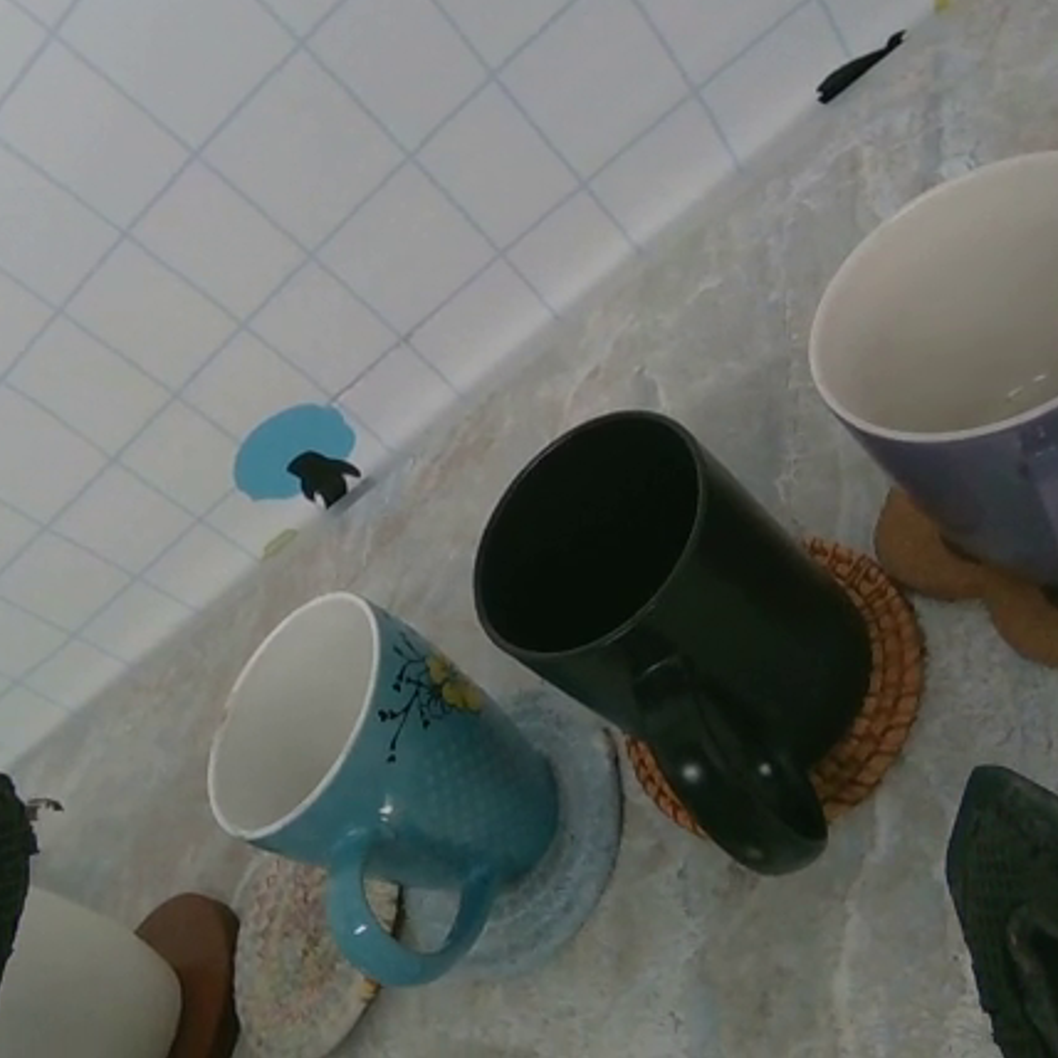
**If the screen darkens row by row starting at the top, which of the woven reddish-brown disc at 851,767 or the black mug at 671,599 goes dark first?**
The black mug

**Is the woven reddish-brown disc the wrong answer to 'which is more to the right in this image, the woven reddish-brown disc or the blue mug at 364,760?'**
No

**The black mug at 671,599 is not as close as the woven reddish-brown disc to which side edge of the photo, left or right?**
Right

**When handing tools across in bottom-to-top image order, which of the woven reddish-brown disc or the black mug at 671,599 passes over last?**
The black mug

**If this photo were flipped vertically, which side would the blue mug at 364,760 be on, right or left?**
Left

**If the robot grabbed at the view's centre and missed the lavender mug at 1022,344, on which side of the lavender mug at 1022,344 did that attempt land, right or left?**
Left

